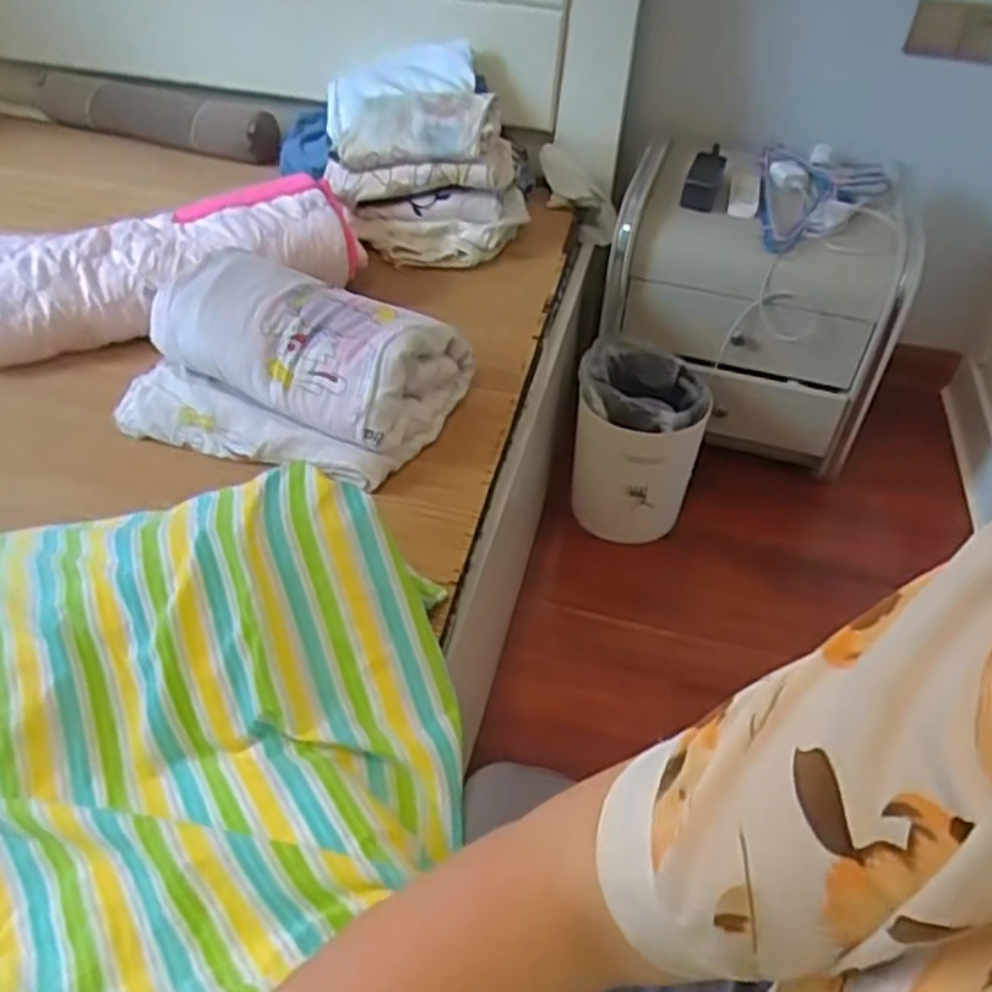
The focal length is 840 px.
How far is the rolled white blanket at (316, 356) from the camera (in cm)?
99.8
